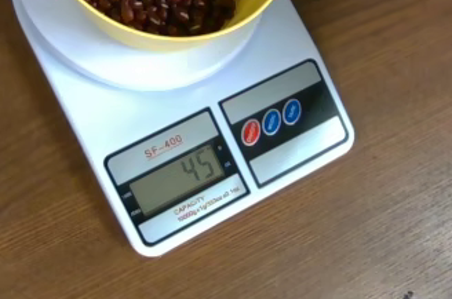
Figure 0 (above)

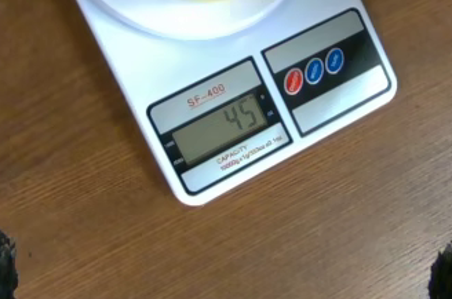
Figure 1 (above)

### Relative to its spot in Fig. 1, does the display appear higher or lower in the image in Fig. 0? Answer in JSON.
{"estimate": "lower"}

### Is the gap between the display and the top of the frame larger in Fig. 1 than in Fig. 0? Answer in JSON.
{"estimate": "no"}

